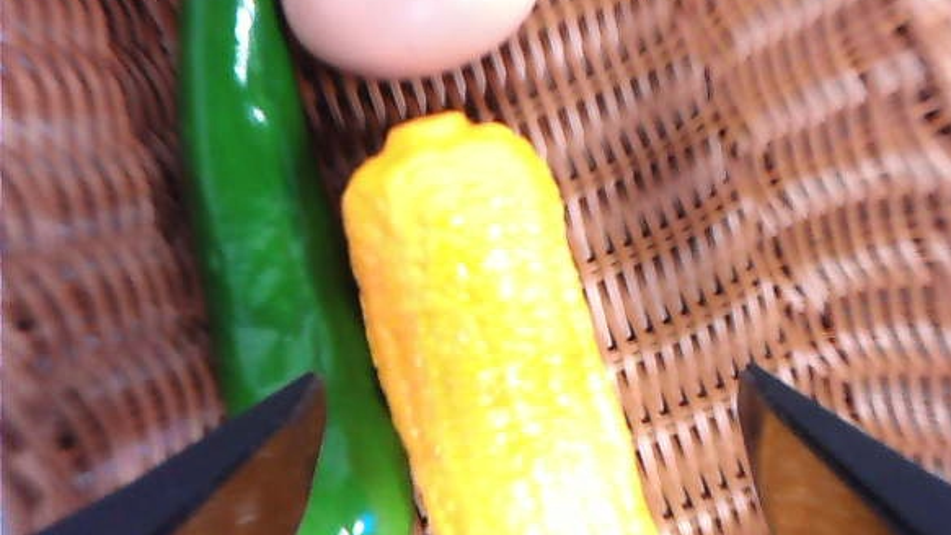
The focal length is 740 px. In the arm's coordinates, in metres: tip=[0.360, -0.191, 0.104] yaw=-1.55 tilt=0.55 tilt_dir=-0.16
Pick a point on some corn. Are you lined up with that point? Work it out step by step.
Corn: pixel (490, 390)
Spot straight below the gripper: (528, 383)
Gap right in the image ≈ -0.007 m
Gap up in the image ≈ -0.001 m
Image right, in the arm's axes = (cos(yaw), sin(yaw)) = (cos(-1.55), sin(-1.55)) = (0.021, -1.000)
Image up, in the arm's axes = (-sin(yaw), cos(yaw)) = (1.000, 0.021)
Move = gap right × image right + gap up × image up = -0.007 × (0.021, -1.000) + (-0.001) × (1.000, 0.021) = (-0.001, 0.007) m
Goal = tip + move = (0.360, -0.191) + (-0.001, 0.007) = (0.359, -0.184) m
Length of the move = √((-0.001)² + 0.007²) = 0.007 m
Lined up (within 0.02 m)? 0.007 < 0.02, so yes
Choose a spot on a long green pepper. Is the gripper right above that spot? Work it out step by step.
Long green pepper: pixel (245, 194)
Spot straight below the gripper: (528, 383)
Gap right in the image ≈ -0.058 m
Gap up in the image ≈ 0.039 m
Image right, in the arm's axes = (cos(yaw), sin(yaw)) = (cos(-1.55), sin(-1.55)) = (0.021, -1.000)
Image up, in the arm's axes = (-sin(yaw), cos(yaw)) = (1.000, 0.021)
Move = gap right × image right + gap up × image up = -0.058 × (0.021, -1.000) + 0.039 × (1.000, 0.021) = (0.038, 0.059) m
Goal = tip + move = (0.360, -0.191) + (0.038, 0.059) = (0.398, -0.132) m
Length of the move = √(0.038² + 0.059²) = 0.070 m
Lined up (within 0.02 m)? 0.070 ≥ 0.02, so no
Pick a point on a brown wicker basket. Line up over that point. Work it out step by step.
Brown wicker basket: pixel (783, 225)
Spot straight below the gripper: (528, 383)
Gap right in the image ≈ 0.074 m
Gap up in the image ≈ 0.038 m
Image right, in the arm's axes = (cos(yaw), sin(yaw)) = (cos(-1.55), sin(-1.55)) = (0.021, -1.000)
Image up, in the arm's axes = (-sin(yaw), cos(yaw)) = (1.000, 0.021)
Move = gap right × image right + gap up × image up = 0.074 × (0.021, -1.000) + 0.038 × (1.000, 0.021) = (0.040, -0.073) m
Goal = tip + move = (0.360, -0.191) + (0.040, -0.073) = (0.400, -0.264) m
Length of the move = √(0.040² + (-0.073)²) = 0.083 m
Already lined up (within 0.02 m)? 0.083 ≥ 0.02, so no
